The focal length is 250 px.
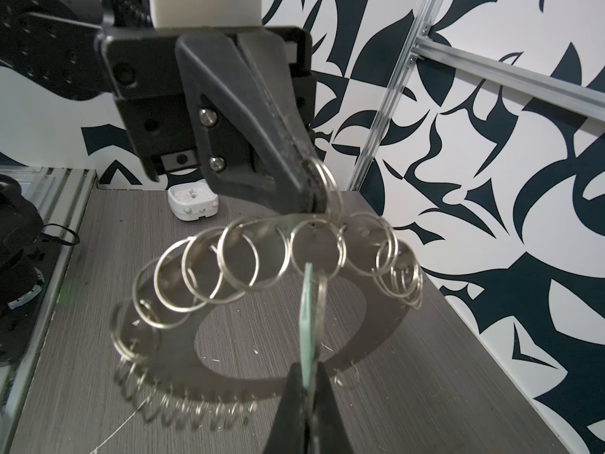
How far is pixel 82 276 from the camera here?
40.5 centimetres

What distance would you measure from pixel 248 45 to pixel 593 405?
26.15 inches

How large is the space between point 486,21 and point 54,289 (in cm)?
89.5

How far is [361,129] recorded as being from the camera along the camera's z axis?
785mm

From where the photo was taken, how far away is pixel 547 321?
447 mm

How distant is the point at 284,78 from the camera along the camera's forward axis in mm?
102

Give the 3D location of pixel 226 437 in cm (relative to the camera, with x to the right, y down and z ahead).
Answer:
(-9.1, 23.7, 30.4)

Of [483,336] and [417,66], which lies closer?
[483,336]

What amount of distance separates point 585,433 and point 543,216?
339 mm

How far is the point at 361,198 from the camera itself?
2.696 ft

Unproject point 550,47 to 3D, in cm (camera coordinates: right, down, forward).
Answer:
(42.6, -28.8, 42.9)

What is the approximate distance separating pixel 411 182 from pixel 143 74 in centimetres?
70.5

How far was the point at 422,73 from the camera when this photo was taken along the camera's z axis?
656mm

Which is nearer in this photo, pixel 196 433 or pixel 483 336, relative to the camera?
pixel 196 433

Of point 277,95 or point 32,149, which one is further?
point 32,149

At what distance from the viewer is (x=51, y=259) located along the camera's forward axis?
1.317ft

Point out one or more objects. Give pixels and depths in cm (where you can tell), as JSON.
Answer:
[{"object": "split rings", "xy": [235, 255]}, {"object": "worktop", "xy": [412, 392], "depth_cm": 40.0}, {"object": "keys", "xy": [308, 314]}]

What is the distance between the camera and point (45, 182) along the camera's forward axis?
1.720ft
